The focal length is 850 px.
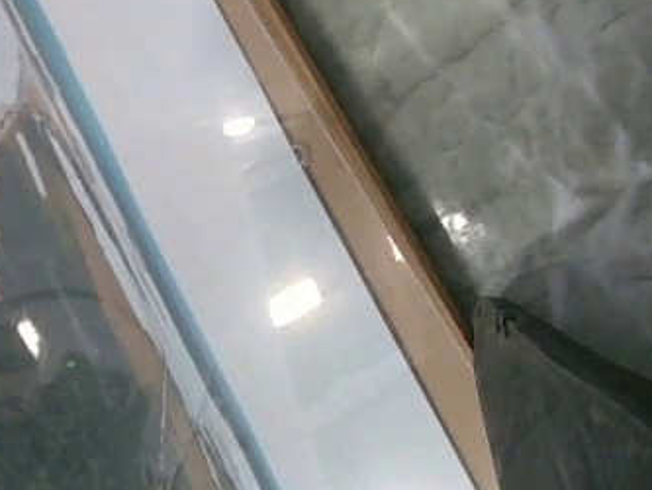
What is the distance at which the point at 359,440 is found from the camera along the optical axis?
18.1cm

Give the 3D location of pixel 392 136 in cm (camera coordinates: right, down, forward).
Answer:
(1.2, -2.0, 15.6)

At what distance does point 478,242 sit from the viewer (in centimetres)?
15.2

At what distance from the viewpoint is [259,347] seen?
19.2 cm

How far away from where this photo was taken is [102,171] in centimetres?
20.7

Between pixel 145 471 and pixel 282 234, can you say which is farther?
pixel 145 471

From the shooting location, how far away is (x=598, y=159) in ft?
0.440

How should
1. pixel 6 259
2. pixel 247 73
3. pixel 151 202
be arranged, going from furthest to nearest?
1. pixel 6 259
2. pixel 151 202
3. pixel 247 73

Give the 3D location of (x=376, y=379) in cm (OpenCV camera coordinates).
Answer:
(1.0, 2.7, 17.4)

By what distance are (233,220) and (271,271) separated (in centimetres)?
1.4

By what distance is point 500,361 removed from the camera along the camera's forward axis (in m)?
0.136

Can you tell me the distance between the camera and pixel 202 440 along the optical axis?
0.215 m

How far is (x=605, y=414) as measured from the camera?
0.097 m

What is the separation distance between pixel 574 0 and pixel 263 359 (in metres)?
0.102

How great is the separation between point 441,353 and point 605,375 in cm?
5.6

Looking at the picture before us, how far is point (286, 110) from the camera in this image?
0.548ft

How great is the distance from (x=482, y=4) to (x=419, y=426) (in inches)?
3.21

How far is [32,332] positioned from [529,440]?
17.7 centimetres

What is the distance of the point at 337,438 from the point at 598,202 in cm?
7.9

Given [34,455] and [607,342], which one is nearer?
[607,342]

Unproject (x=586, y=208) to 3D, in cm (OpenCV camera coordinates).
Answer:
(4.1, -0.6, 13.8)

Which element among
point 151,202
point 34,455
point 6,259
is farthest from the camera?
point 34,455
